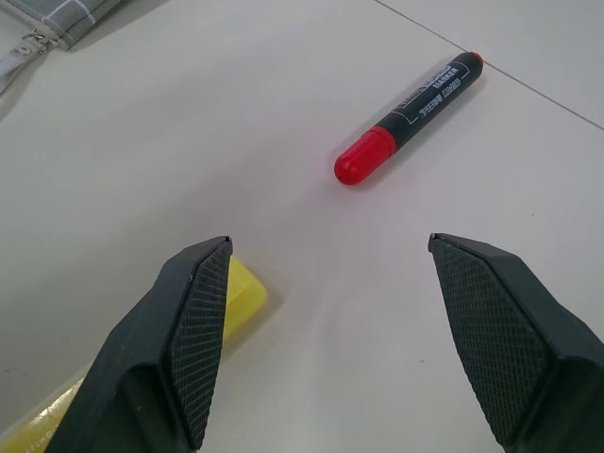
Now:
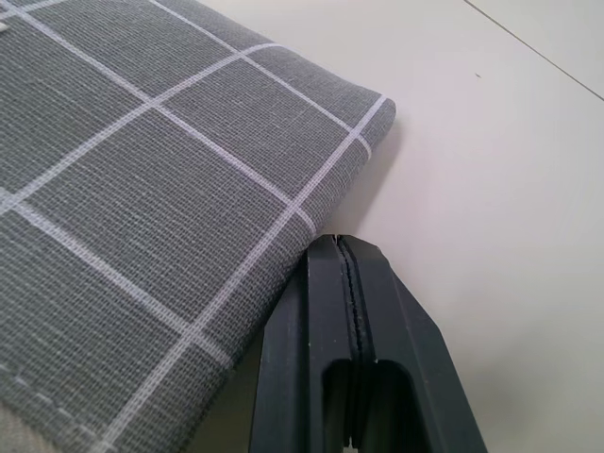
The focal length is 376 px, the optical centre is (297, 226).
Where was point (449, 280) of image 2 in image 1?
[182, 53]
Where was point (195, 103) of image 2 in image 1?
out of view
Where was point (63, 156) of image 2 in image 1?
out of view
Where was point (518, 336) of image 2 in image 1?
[208, 67]
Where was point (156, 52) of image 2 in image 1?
out of view
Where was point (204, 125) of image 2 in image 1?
out of view
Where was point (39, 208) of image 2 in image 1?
out of view
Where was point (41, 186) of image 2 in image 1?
out of view
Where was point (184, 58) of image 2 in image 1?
out of view
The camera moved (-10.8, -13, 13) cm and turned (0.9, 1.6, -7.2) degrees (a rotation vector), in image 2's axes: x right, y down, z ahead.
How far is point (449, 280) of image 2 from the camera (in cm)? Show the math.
Match in image 1: (182, 53)
Lens distortion: small
With the camera's turn undone = (182, 53) rotated by (-0.9, -1.6, 7.2) degrees = (194, 45)
Parallax in x = 194 - 449 = -255 px
Pixels from centre = 194 - 297 = -103 px
Depth = (focal length * move right - pixels from centre * move ahead) / parallax = (376 * (-10.8) - (-103) * 13) / (-255) = (-4060.8 - (-1339)) / (-255) = -2721.8 / (-255) = 10.7 cm
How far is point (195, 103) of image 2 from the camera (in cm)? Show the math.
Match in image 1: out of view, so can't triangulate
Estimated depth ~ 9.2 cm
